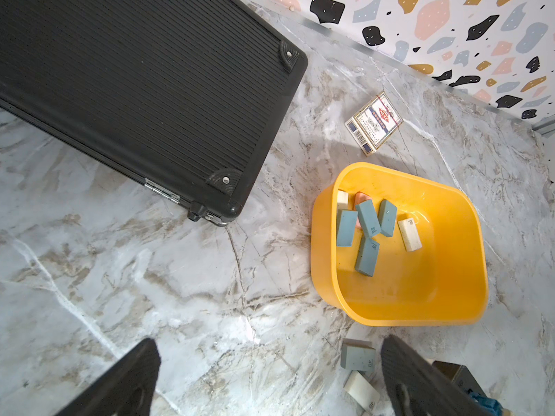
Question: fingertips to the black case at 161,84, forward component along the tool axis only, in cm?
Answer: Roughly 16.8 cm ahead of the tips.

Question: In the wrist camera image, what side-to-side and up-down translation aligns the tool tip with the black case at 161,84, in cm?
Answer: The move is 9.4 cm left and 9.1 cm up.

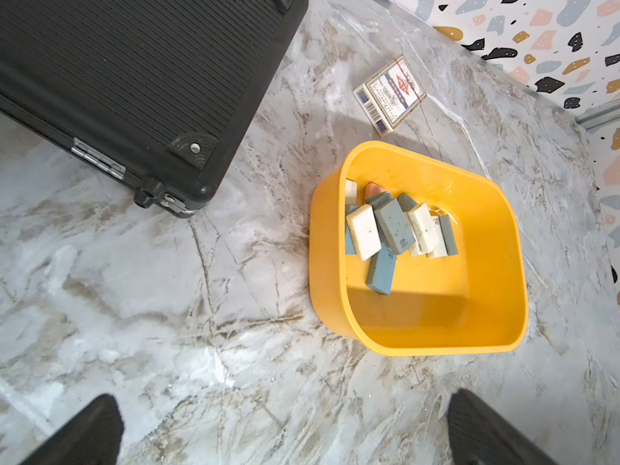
Question: fingertips to the shallow yellow plastic storage box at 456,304, forward component along the tool axis only, in cm?
Answer: Roughly 24.0 cm ahead of the tips.

Question: In the wrist camera image, what side-to-side and up-down translation aligns the tool tip with the black case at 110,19, in cm?
Answer: The move is 10.5 cm left and 9.5 cm up.

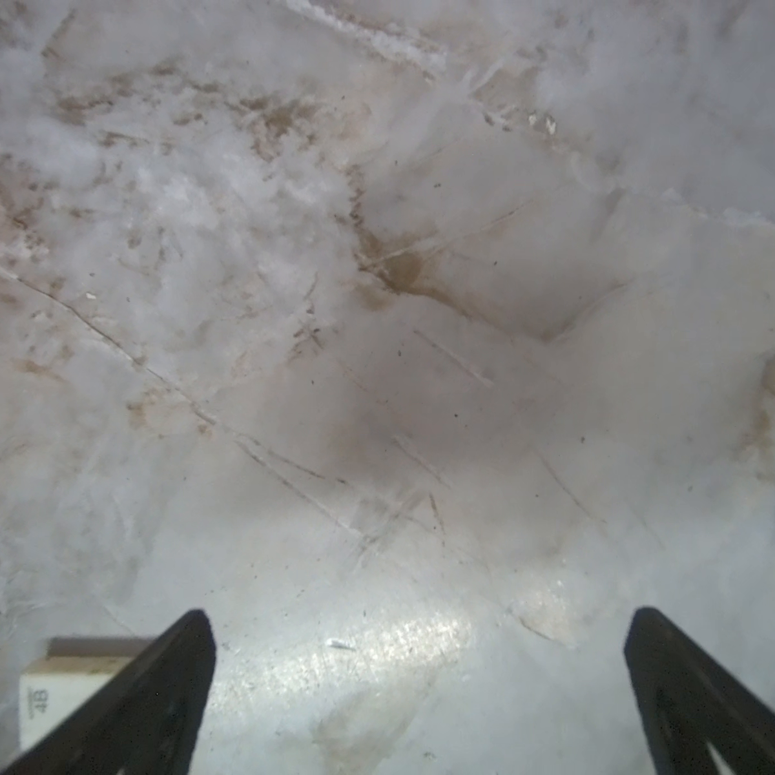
Question: fingertips to the stray white eraser, forward component along the tool axis only, in cm?
Answer: Roughly 2.1 cm ahead of the tips.

Question: In the wrist camera image, what side-to-side and up-down translation aligns the tool tip with the stray white eraser, in cm?
Answer: The move is 11.6 cm left and 5.2 cm down.

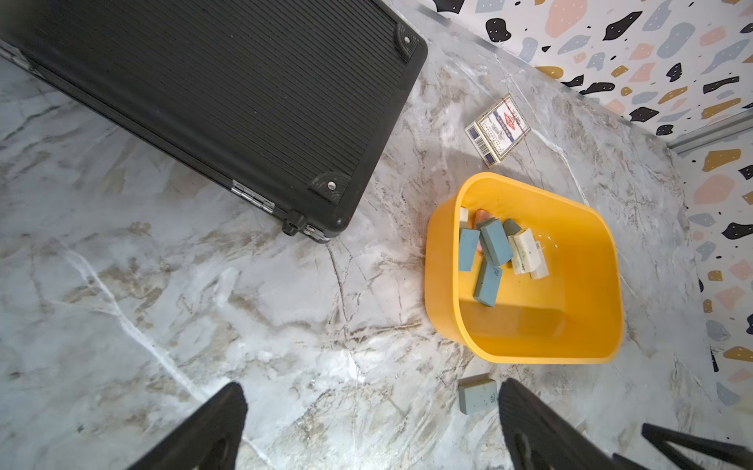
Question: fingertips to the black case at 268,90, forward component along the tool axis only, in cm?
Answer: Roughly 15.2 cm ahead of the tips.

Question: In the wrist camera image, what side-to-side and up-down translation aligns the tool tip with the grey eraser at 477,394, in cm?
Answer: The move is 10.9 cm right and 16.8 cm down.

